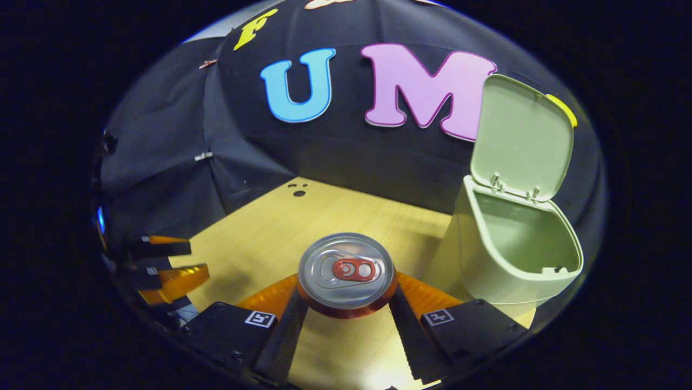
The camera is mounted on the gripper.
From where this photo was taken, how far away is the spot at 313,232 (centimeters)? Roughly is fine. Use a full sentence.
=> The range from the camera to the spot at 313,232 is 51 centimeters.
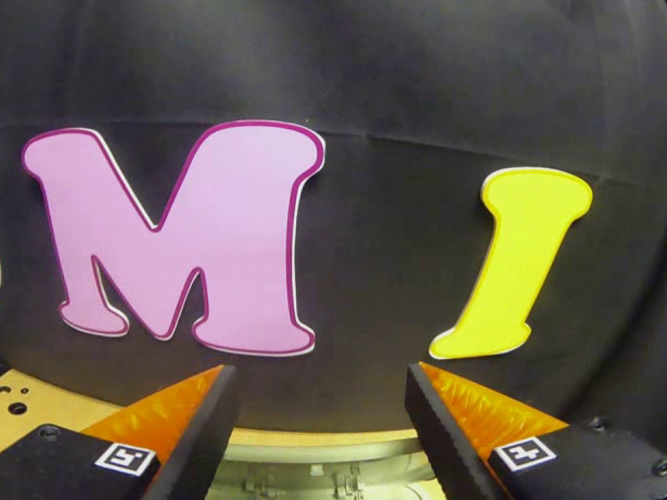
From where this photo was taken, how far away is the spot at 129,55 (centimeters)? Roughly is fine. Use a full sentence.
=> The range from the camera to the spot at 129,55 is 25 centimeters.
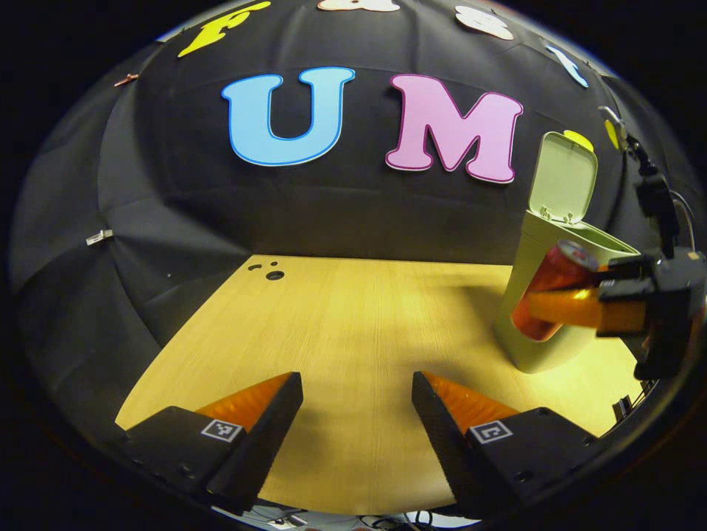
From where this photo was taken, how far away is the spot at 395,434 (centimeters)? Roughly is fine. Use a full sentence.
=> The range from the camera to the spot at 395,434 is 25 centimeters.
